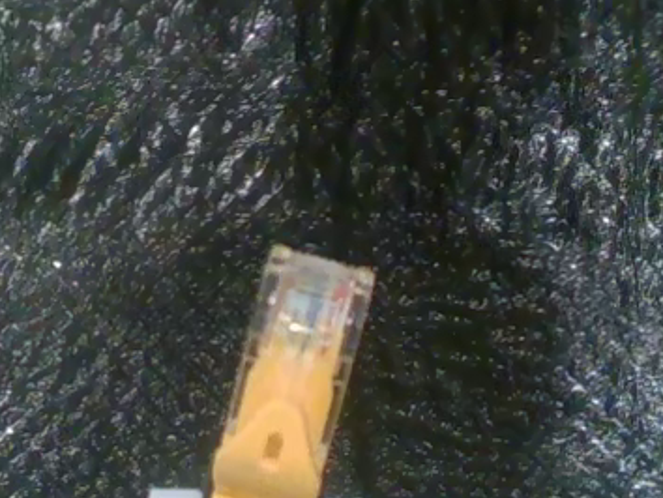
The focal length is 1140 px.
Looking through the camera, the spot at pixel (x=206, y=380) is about 39.6 centimeters away.
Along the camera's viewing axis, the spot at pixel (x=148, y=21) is 39.5 centimeters out.
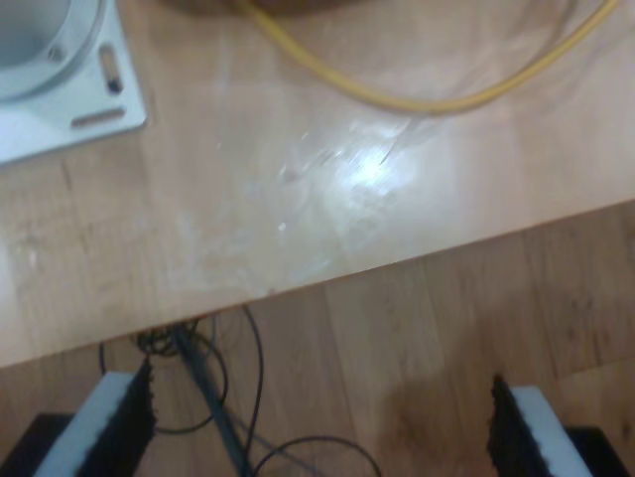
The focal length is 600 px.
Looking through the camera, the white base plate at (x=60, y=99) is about 34.6 centimeters away.
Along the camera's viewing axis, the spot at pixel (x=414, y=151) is 37.1 centimeters out.
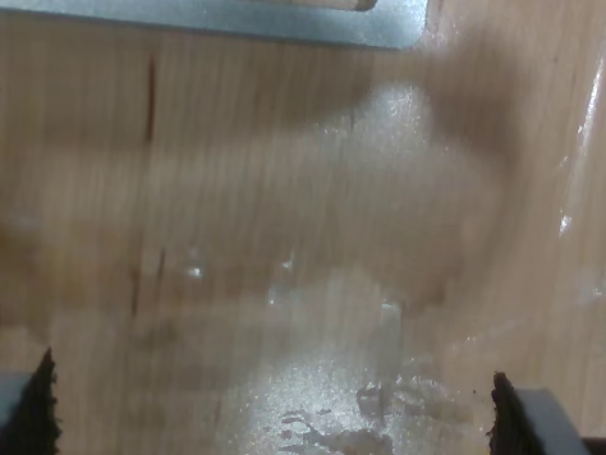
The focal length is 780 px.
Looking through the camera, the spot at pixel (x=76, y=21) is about 15.1 centimeters away.
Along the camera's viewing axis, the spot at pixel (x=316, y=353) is 17.2 centimeters out.
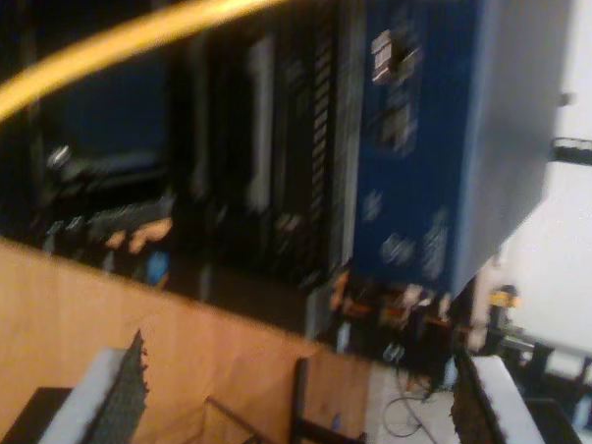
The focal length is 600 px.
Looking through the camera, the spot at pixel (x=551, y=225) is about 258.9 centimeters away.
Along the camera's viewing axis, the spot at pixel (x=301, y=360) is 210.3 centimeters out.
